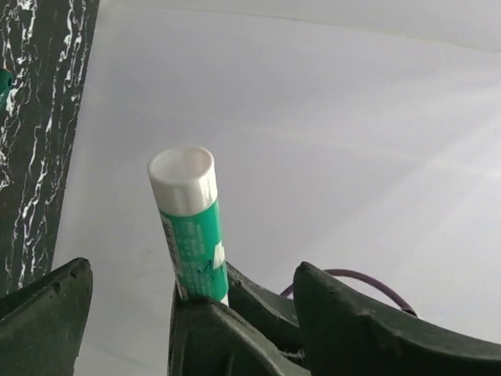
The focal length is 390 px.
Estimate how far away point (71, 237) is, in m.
0.837
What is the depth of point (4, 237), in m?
0.624
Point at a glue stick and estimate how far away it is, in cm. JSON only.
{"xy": [181, 169], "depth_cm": 10.9}
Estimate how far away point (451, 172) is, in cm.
73.7
